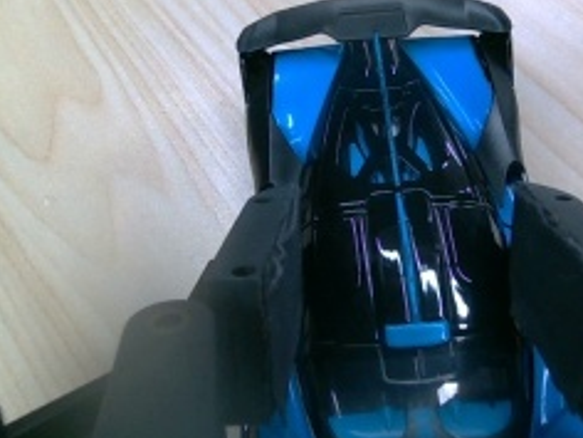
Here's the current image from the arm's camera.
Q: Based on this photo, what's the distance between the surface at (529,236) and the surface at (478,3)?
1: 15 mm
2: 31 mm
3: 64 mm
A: 3
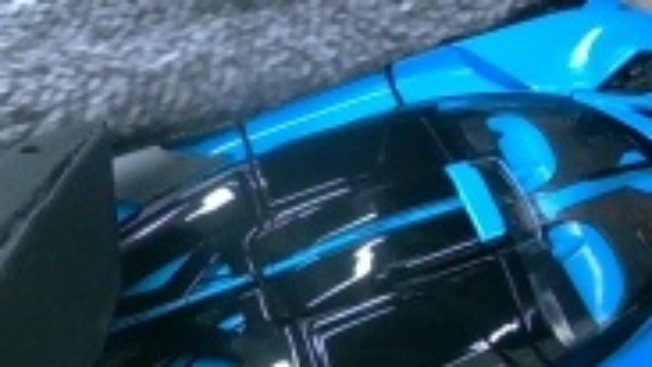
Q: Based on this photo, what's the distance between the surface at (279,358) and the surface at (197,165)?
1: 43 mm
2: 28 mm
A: 2
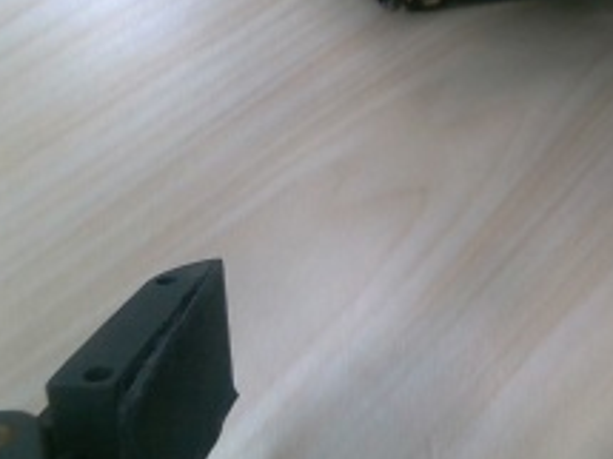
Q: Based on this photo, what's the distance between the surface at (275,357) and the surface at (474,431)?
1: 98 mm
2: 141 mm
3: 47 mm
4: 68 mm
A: 3
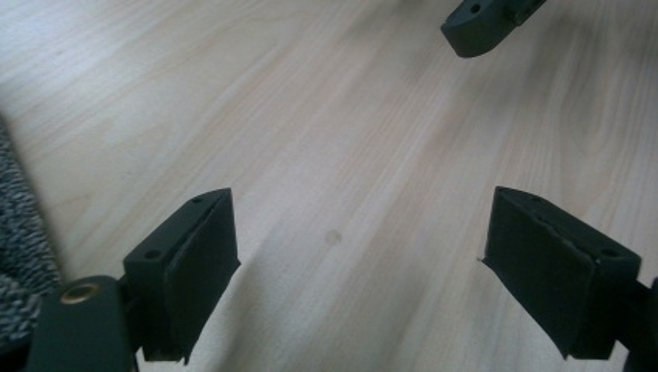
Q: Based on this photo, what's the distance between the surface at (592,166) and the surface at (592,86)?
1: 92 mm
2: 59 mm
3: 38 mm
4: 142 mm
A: 2
